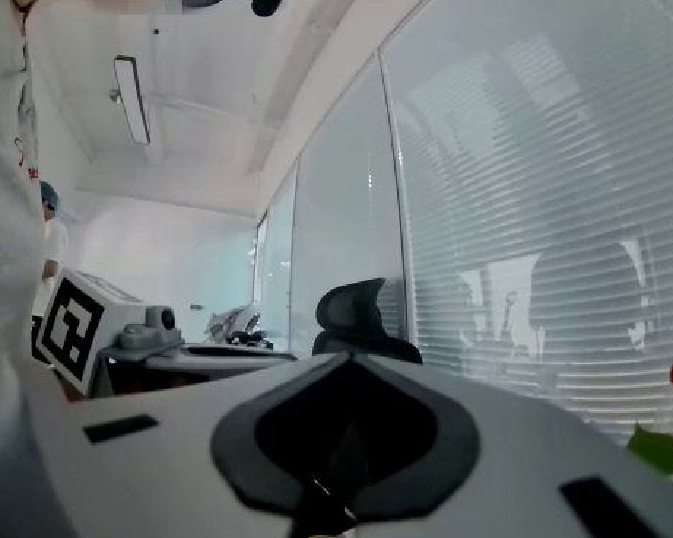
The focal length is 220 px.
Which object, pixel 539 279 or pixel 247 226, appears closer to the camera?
pixel 539 279

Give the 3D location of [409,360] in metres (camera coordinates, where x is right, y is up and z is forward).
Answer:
(0.159, -0.209, 0.461)

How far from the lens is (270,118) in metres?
2.292

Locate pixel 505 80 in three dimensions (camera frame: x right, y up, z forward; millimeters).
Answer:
(403, 457, 332)

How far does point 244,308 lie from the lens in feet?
5.080

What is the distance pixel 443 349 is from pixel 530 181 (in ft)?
1.460

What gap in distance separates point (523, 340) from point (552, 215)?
25.3 centimetres

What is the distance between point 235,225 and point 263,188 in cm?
69.4

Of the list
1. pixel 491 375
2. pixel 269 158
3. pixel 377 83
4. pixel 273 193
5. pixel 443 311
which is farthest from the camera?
pixel 269 158

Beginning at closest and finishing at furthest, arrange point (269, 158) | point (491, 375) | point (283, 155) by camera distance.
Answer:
point (491, 375) < point (283, 155) < point (269, 158)

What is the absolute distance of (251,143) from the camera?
2.689 m

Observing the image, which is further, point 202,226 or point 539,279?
point 202,226

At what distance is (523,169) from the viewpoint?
0.336m

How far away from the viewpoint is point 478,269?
17.40 inches

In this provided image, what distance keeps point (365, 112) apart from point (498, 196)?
0.777 metres

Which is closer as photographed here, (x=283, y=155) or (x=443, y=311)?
(x=443, y=311)

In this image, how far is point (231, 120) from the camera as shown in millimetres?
2228

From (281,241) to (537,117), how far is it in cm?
181.9

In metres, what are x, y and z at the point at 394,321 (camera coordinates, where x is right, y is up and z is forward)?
(0.175, -0.162, 0.651)

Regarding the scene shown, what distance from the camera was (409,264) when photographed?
24.65 inches

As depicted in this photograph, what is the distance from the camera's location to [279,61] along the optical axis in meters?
1.573

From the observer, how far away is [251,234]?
322.8 centimetres

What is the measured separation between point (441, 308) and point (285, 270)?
1.333 meters
